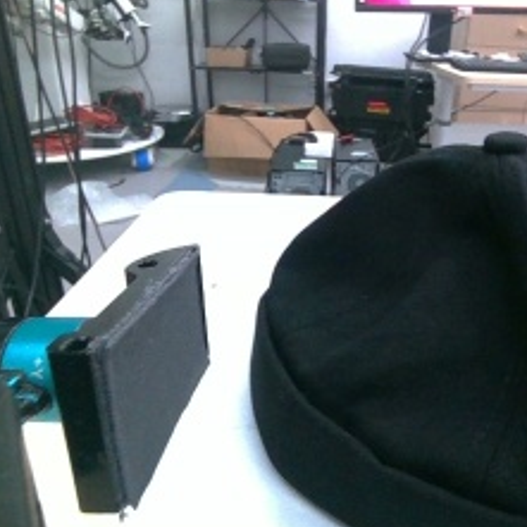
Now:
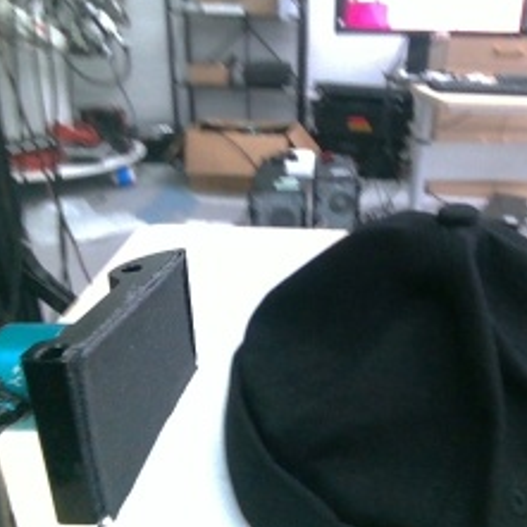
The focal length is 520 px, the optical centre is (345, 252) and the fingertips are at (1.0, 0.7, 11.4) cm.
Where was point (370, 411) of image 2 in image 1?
[413, 351]
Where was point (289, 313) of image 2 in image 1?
[318, 256]
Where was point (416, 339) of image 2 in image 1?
[461, 277]
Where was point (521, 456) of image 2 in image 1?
out of view
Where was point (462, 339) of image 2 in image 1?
[515, 271]
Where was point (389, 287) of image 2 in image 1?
[429, 224]
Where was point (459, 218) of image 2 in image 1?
[508, 145]
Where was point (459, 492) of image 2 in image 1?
[513, 434]
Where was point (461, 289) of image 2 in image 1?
[513, 218]
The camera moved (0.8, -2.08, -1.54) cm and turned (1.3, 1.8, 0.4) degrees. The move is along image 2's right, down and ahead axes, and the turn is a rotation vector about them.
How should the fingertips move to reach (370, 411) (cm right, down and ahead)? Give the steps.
Match in image 1: (413, 351)
Lens distortion: small
Corrected for the turn = (413, 351) rotated by (-1.3, -1.8, -0.4) degrees = (397, 362)
Disparity in y = 362 - 411 = -49 px
Pixels from centre = 362 - 252 = 110 px
Depth = (focal length * move down - pixels from centre * move ahead) / disparity = (520 * (-2.08) - 110 * (-1.54)) / (-49) = (-1081.6 - (-169.4)) / (-49) = -912.2 / (-49) = 18.6 cm
Right of the camera = (x - centre x) * depth / focal length = (370 - 345) * 18.6 / 520 = 0.9 cm
Down from the camera = (y - centre y) * depth / focal length = (411 - 252) * 18.6 / 520 = 5.7 cm
Offset = (right, down, depth) - fingertips = (0.9, 5.7, 18.6) - (1.0, 0.7, 11.4) = (-0.1, 5.0, 7.2) cm
Is that point where the fingertips would close? no
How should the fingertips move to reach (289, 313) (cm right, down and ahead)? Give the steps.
Match in image 1: (318, 256)
Lens distortion: small
Corrected for the turn = (318, 256) rotated by (-1.3, -1.8, -0.4) degrees = (302, 268)
Disparity in y = 268 - 313 = -45 px
Pixels from centre = 268 - 252 = 16 px
Depth = (focal length * move down - pixels from centre * move ahead) / disparity = (520 * (-2.08) - 16 * (-1.54)) / (-45) = (-1081.6 - (-24.64)) / (-45) = -1056.96 / (-45) = 23.5 cm
Right of the camera = (x - centre x) * depth / focal length = (289 - 345) * 23.5 / 520 = -2.5 cm
Down from the camera = (y - centre y) * depth / focal length = (313 - 252) * 23.5 / 520 = 2.8 cm
Offset = (right, down, depth) - fingertips = (-2.5, 2.8, 23.5) - (1.0, 0.7, 11.4) = (-3.5, 2.1, 12.1) cm
Is that point where the fingertips would close? no
